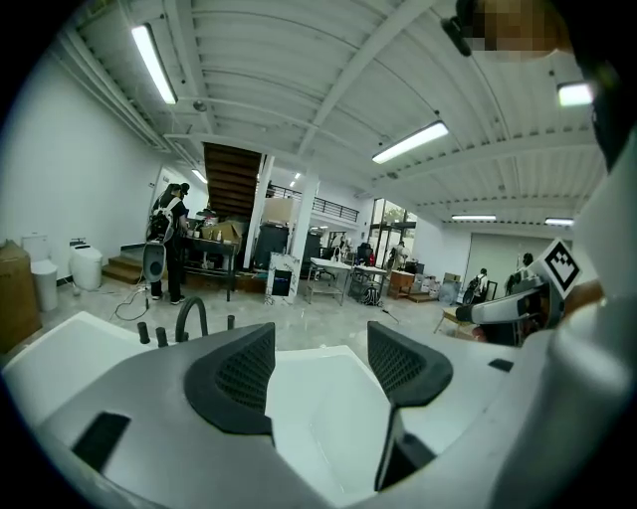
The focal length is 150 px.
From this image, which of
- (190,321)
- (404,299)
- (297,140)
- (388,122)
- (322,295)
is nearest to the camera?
(190,321)

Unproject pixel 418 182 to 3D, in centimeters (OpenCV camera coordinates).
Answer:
(217.9, -165.1, 285.5)

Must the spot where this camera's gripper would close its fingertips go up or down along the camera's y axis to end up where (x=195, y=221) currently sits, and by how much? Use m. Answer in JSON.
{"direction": "up", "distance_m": 0.676}

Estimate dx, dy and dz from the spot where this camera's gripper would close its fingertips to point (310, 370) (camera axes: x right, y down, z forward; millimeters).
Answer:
(-59, 445, 448)

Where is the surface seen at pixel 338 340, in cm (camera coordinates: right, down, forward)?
(21.7, 107.8, 174.7)

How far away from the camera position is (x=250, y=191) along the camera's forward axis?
11.659 feet

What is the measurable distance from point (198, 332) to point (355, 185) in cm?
382.5

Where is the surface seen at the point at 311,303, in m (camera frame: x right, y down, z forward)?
(-0.201, 0.912, 2.751)

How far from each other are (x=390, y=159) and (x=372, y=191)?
3.636 ft

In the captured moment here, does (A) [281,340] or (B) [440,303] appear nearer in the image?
(A) [281,340]

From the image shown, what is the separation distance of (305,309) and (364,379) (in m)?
1.998

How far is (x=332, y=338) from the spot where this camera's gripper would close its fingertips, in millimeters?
1944

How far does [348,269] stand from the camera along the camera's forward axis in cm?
285.8

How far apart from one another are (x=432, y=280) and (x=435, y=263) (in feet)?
2.570

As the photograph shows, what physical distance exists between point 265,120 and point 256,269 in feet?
8.814

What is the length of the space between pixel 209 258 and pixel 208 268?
314mm

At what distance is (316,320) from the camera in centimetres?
214.5

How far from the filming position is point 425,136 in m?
1.259

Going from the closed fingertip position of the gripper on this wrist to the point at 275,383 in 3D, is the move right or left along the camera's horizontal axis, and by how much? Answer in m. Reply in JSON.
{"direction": "left", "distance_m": 0.184}

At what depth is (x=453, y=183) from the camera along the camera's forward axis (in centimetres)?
237.6

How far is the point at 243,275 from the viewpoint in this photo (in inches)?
101.15

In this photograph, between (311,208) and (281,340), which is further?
(311,208)

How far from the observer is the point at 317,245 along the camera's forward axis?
3.358 m

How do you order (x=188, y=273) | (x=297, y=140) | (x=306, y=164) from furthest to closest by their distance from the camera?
(x=306, y=164), (x=297, y=140), (x=188, y=273)

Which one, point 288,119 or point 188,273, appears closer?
point 288,119

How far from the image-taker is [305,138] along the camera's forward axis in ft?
6.894

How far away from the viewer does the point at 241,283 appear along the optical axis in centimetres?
253.5
